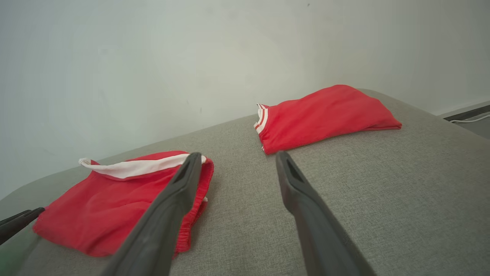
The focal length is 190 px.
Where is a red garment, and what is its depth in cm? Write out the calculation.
Position in the image: (337, 111)
Opposite edges: (256, 128), (382, 104)
Size in pixels = √((382 − 256)² + (128 − 104)²) = 128 px
Real size ≈ 17.8 cm
Depth = focal length × real size ÷ size in pixels = 190 × 17.8 ÷ 128 = 26.4 cm
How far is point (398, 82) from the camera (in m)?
0.495
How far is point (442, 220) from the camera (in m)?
0.147
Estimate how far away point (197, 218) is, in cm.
19.4
